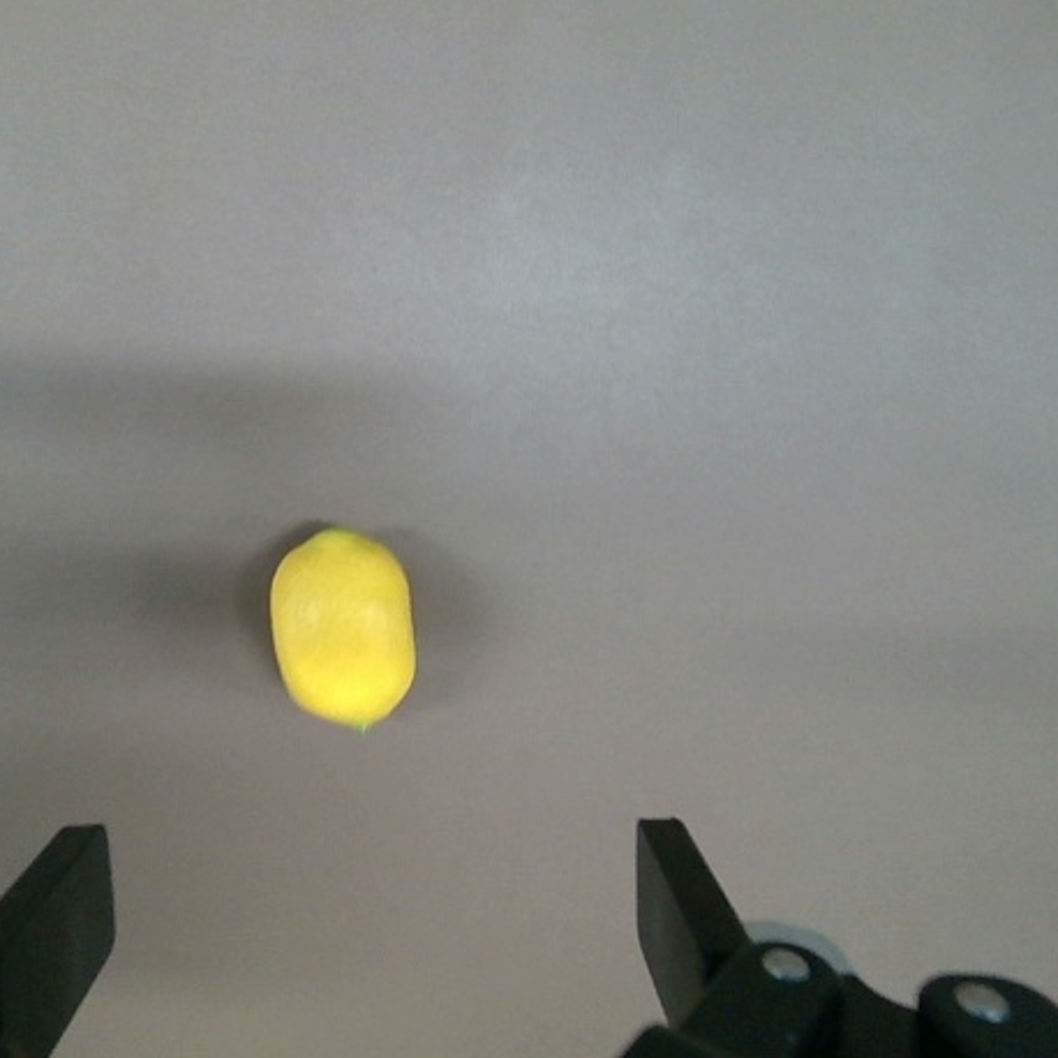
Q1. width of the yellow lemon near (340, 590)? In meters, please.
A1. 0.055 m

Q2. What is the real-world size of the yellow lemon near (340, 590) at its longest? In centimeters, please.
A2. 7.9 cm

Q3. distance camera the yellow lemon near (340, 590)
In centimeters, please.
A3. 34.8 cm

